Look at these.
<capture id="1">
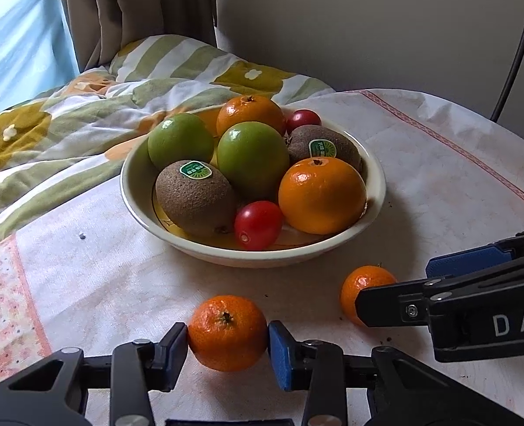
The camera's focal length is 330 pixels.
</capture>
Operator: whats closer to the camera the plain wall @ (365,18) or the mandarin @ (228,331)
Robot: the mandarin
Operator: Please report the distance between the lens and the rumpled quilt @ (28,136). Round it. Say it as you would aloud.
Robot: sixty-four centimetres
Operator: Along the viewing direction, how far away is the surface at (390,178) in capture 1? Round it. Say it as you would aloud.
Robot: thirty centimetres
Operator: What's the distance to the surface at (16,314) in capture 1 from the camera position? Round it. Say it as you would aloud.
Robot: seventeen centimetres
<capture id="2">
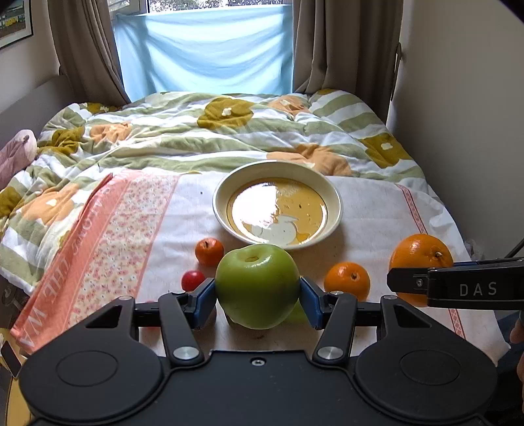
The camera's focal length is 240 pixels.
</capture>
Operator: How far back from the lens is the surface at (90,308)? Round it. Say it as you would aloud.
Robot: twenty-eight centimetres
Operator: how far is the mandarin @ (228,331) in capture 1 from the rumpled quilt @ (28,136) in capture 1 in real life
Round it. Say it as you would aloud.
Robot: eighty centimetres
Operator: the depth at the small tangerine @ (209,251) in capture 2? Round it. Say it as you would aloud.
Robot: thirty-two centimetres
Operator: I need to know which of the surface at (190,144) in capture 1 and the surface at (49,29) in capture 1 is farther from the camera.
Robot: the surface at (49,29) in capture 1
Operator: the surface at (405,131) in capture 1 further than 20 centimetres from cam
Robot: yes
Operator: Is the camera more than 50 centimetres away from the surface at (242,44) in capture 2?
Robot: yes
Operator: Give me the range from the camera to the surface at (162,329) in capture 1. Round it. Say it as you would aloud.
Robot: eighteen centimetres
